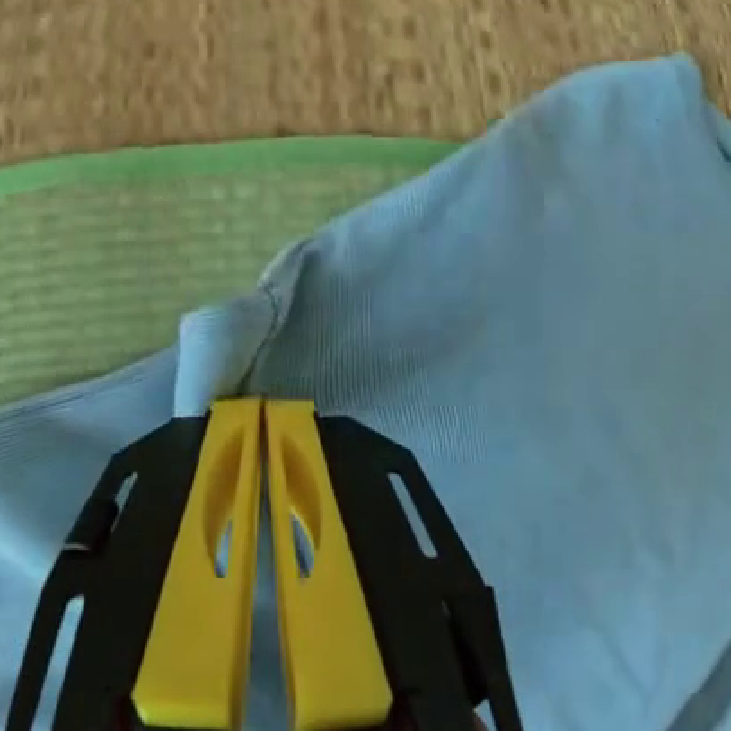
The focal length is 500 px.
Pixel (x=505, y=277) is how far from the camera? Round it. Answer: 24 cm.
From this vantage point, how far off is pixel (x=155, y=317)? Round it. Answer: 20 cm.
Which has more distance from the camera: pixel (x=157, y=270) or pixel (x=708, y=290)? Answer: Pixel (x=708, y=290).
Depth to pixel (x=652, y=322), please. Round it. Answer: 25 cm.
